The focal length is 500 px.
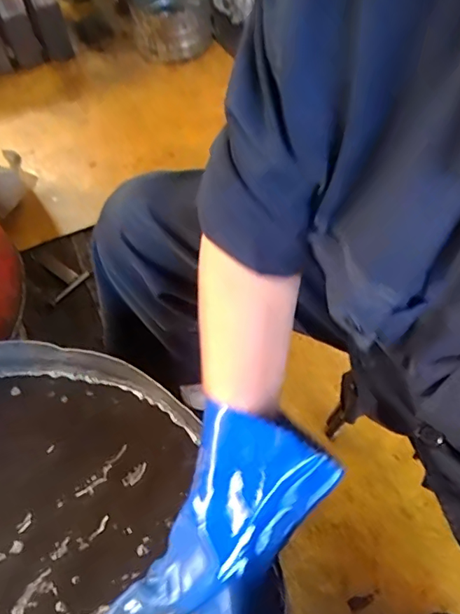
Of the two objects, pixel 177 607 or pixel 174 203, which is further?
pixel 174 203

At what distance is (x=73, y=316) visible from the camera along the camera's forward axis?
100.0 cm

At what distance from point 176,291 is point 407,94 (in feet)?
1.003

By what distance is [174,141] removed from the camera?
4.183ft

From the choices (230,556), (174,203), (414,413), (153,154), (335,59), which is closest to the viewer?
(335,59)

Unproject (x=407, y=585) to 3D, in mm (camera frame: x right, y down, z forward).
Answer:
(249, 392, 708)

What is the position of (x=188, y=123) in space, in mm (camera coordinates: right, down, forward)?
(-110, -482, 1330)

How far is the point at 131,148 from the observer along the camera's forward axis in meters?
1.251

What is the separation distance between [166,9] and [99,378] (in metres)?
1.226

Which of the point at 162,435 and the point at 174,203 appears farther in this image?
the point at 162,435

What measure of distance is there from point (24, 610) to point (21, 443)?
161 mm

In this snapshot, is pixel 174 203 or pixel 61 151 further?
pixel 61 151

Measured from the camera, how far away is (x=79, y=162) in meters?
1.274

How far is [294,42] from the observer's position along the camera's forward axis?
9.56 inches

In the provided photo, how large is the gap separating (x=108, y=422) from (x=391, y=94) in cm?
43.1

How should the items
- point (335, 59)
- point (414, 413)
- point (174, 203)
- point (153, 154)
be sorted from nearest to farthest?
point (335, 59) → point (414, 413) → point (174, 203) → point (153, 154)

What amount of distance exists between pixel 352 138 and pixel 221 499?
0.832 ft

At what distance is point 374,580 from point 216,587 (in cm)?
45.8

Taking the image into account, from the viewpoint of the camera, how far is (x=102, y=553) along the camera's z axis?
0.466m

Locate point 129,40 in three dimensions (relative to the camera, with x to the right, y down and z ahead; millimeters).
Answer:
(-293, -771, 1465)

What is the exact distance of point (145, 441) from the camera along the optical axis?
0.529 m

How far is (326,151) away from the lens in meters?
0.281

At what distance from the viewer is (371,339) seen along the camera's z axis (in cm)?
33.4
